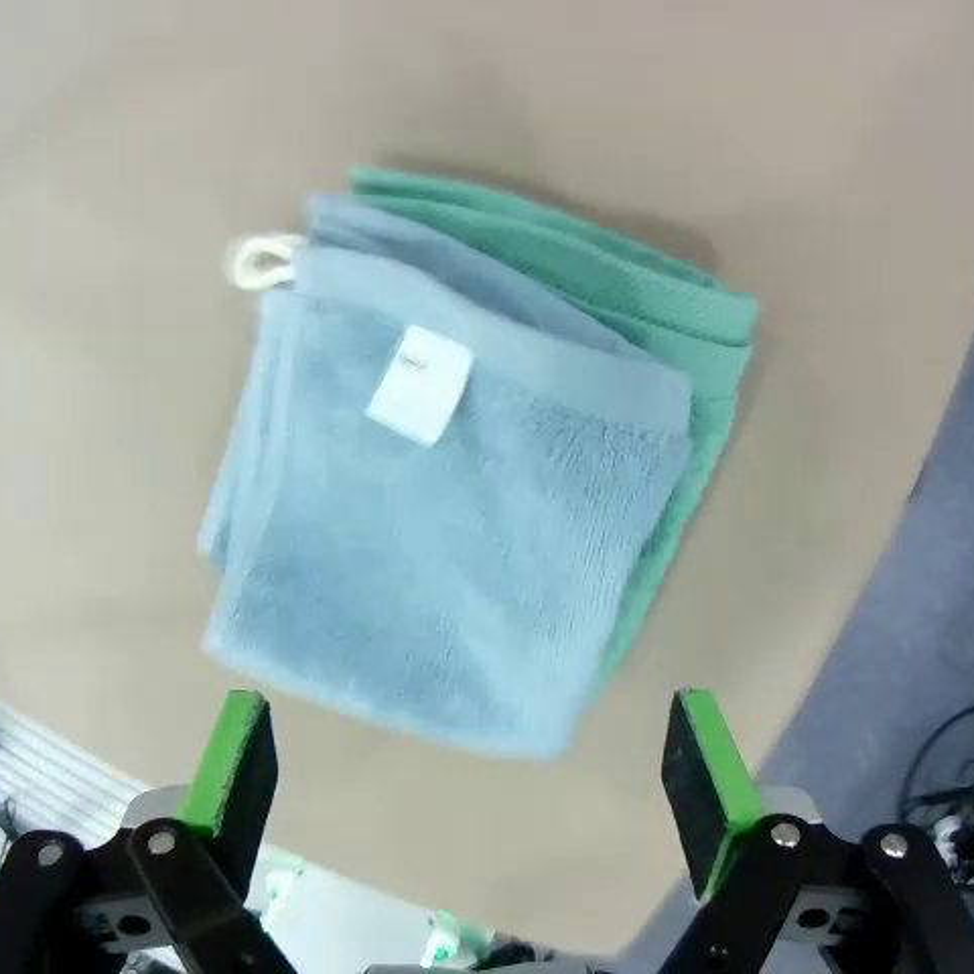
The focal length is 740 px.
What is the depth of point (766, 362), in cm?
26.9
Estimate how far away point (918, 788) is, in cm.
128.7
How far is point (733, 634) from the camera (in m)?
0.312
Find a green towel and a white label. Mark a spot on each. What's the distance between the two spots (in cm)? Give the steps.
Green towel: at (680, 325), depth: about 23.9 cm
White label: at (421, 384), depth: about 24.9 cm
Offset in the image plane: about 9.1 cm
Depth offset = 24.9 - 23.9 = 1.0 cm
Straight-line distance = sqrt(offset in the image plane^2 + depth offset^2) = sqrt(9.1^2 + 1.0^2) = 9.2 cm
